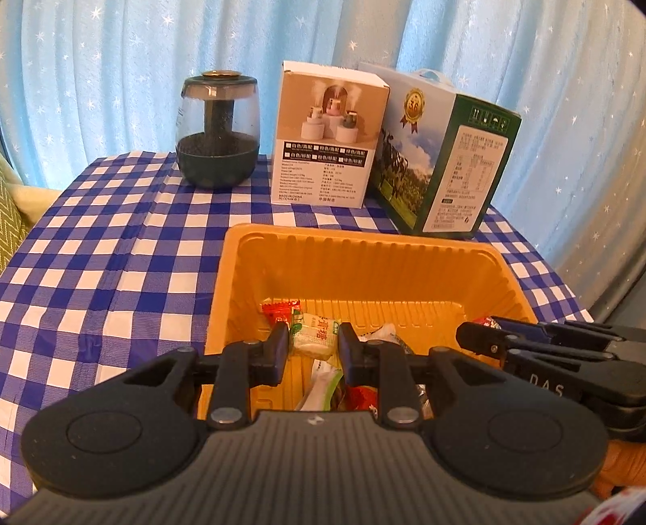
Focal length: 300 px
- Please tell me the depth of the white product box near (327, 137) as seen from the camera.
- 36.0 centimetres.
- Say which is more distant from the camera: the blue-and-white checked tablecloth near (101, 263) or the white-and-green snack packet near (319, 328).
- The blue-and-white checked tablecloth.
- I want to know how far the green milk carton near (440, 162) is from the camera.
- 31.3 centimetres.
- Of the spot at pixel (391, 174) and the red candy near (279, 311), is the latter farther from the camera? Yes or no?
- No.
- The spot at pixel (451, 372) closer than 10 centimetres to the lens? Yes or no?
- Yes.
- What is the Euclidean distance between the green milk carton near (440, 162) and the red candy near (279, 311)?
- 24.2 centimetres.
